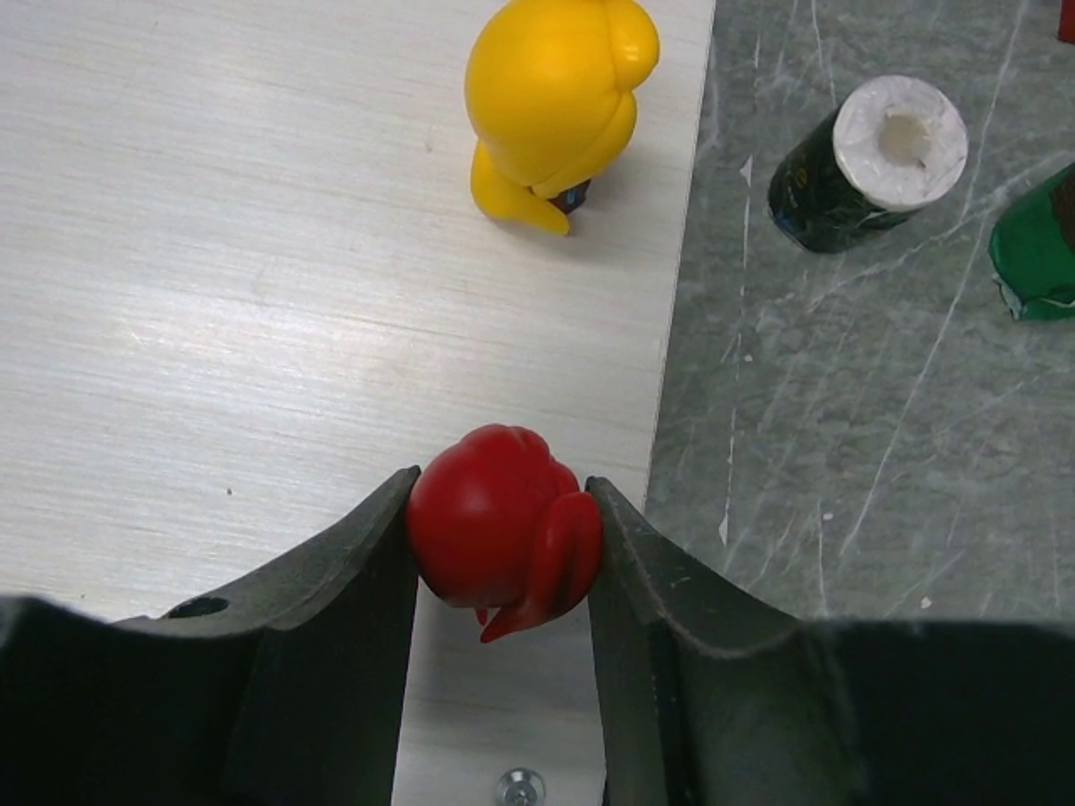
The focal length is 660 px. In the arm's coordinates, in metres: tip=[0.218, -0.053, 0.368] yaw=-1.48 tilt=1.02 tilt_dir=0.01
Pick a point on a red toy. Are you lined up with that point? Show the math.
Red toy: pixel (501, 524)
Where the gripper would land if lowered straight down: (509, 485)
Gap right in the image ~ -0.005 m
Gap up in the image ~ -0.008 m
Image right, in the arm's axes = (cos(yaw), sin(yaw)) = (cos(-1.48), sin(-1.48)) = (0.091, -0.996)
Image up, in the arm's axes = (-sin(yaw), cos(yaw)) = (0.996, 0.091)
Move = gap right * image right + gap up * image up = -0.005 * (0.091, -0.996) + (-0.008) * (0.996, 0.091) = (-0.008, 0.004) m
New position = tip + move = (0.218, -0.053) + (-0.008, 0.004) = (0.210, -0.049) m
Distance to move = sqrt((-0.008)**2 + 0.004**2) = 0.009 m
Lined up (within 0.02 m)? 0.009 < 0.02, so yes
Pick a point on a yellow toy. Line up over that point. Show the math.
Yellow toy: pixel (558, 66)
Where the gripper would land if lowered straight down: (509, 485)
Gap right in the image ~ 0.005 m
Gap up in the image ~ 0.076 m
Image right, in the arm's axes = (cos(yaw), sin(yaw)) = (cos(-1.48), sin(-1.48)) = (0.091, -0.996)
Image up, in the arm's axes = (-sin(yaw), cos(yaw)) = (0.996, 0.091)
Move = gap right * image right + gap up * image up = 0.005 * (0.091, -0.996) + 0.076 * (0.996, 0.091) = (0.076, 0.002) m
New position = tip + move = (0.218, -0.053) + (0.076, 0.002) = (0.294, -0.051) m
Distance to move = sqrt(0.076**2 + 0.002**2) = 0.076 m
Lined up already (within 0.02 m)? 0.076 >= 0.02, so no
